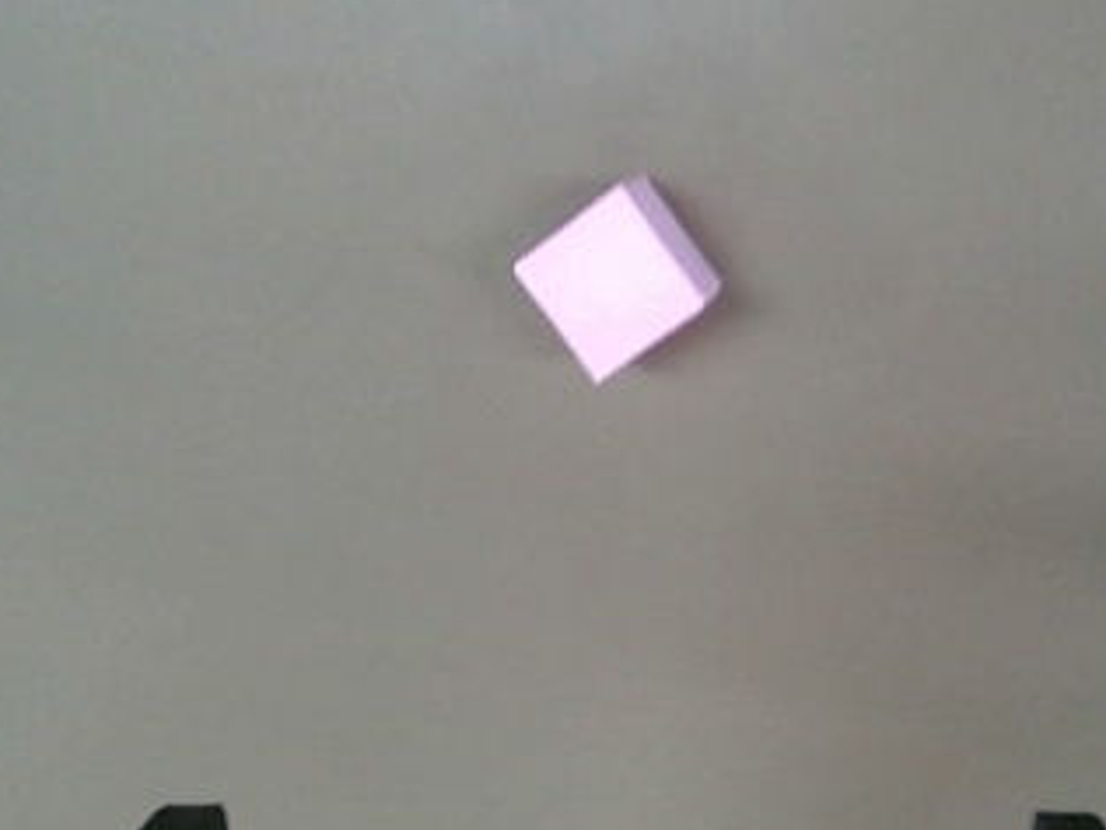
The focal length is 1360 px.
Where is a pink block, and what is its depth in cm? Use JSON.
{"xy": [621, 274], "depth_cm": 57.7}
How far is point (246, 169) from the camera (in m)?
0.65
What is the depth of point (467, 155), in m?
0.64
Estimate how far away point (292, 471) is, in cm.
68.0
